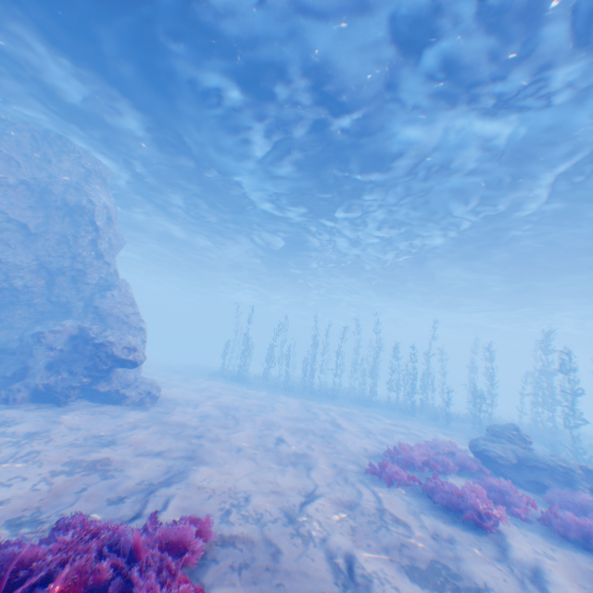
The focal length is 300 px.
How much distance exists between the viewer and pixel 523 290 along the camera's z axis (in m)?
28.5

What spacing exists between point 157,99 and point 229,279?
3202cm

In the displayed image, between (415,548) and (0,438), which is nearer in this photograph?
(415,548)

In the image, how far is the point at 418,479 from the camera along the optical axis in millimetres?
8898

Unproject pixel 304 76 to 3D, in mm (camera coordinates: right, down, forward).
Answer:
(276, -7700, 10375)

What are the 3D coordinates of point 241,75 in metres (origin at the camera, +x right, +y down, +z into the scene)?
(-1.99, -7.99, 10.72)

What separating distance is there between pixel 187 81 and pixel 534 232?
20.2 metres

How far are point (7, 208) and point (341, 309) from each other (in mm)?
45251

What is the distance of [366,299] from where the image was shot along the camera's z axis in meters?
42.8

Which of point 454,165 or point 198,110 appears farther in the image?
point 454,165

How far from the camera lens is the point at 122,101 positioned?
12.8 meters

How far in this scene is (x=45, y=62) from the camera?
11.5 meters

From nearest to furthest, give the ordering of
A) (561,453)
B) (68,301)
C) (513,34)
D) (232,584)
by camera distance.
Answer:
(232,584) → (513,34) → (68,301) → (561,453)

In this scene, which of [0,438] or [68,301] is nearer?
[0,438]

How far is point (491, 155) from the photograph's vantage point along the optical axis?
12.6 m

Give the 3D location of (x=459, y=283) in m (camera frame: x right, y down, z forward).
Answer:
(16.08, -1.33, 29.33)

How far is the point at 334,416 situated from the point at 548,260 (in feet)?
62.7

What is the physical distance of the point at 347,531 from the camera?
5.83m

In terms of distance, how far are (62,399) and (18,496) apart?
7.17m

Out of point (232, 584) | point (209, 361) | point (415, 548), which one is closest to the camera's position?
point (232, 584)

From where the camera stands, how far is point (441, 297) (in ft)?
117

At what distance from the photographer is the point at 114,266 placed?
17.1 meters

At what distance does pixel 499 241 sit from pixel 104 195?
81.3 feet
